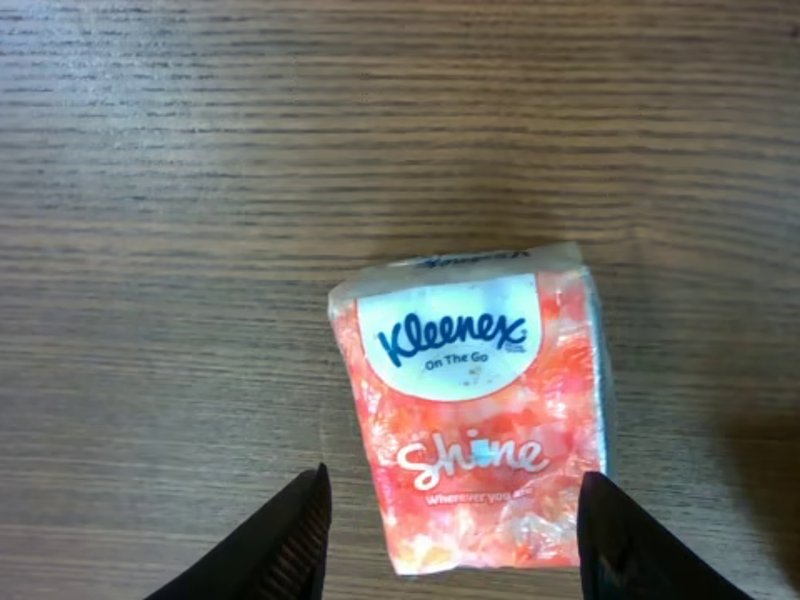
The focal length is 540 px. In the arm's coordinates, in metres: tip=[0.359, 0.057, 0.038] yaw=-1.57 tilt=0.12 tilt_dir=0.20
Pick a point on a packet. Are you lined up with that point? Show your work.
Packet: pixel (467, 330)
Spot straight below the gripper: (454, 438)
Gap right in the picture ≈ 0.002 m
Gap up in the picture ≈ 0.024 m
Picture right, in the arm's axes = (cos(yaw), sin(yaw)) = (cos(-1.57), sin(-1.57)) = (0.001, -1.000)
Picture up, in the arm's axes = (-sin(yaw), cos(yaw)) = (1.000, 0.001)
Move = gap right × picture right + gap up × picture up = 0.002 × (0.001, -1.000) + 0.024 × (1.000, 0.001) = (0.024, -0.002) m
Goal = tip + move = (0.359, 0.057) + (0.024, -0.002) = (0.383, 0.055) m
Length of the move = √(0.024² + (-0.002)²) = 0.024 m
Lined up (within 0.02 m)? 0.024 ≥ 0.02, so no
